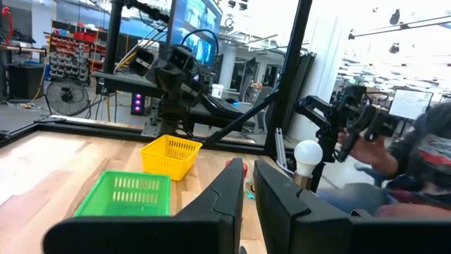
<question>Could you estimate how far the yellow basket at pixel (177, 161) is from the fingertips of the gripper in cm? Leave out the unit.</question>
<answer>44.1</answer>
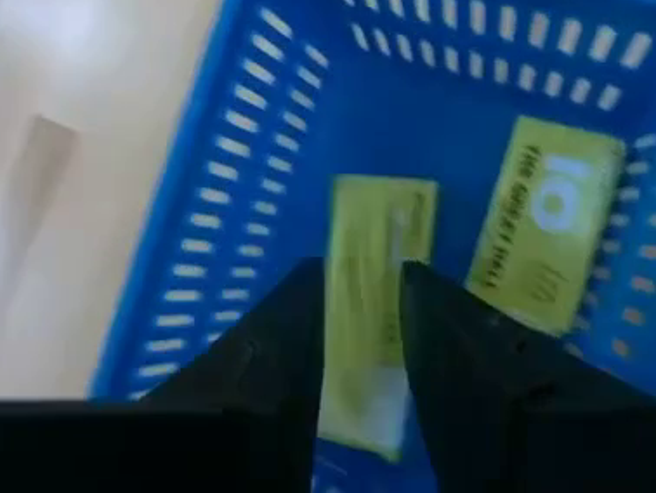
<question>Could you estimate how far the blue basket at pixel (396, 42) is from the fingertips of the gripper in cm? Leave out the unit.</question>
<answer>10.0</answer>
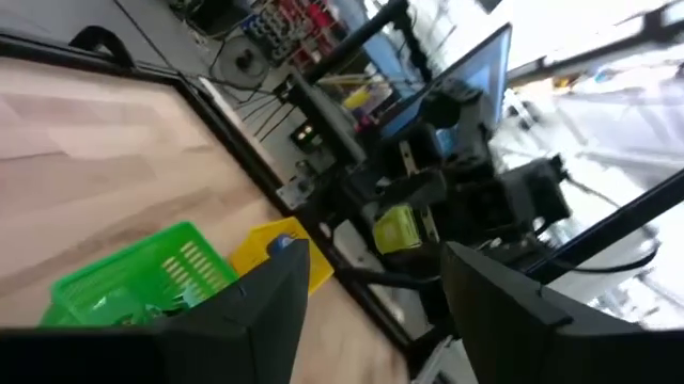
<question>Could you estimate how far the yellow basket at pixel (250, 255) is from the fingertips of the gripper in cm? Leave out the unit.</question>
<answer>39.1</answer>
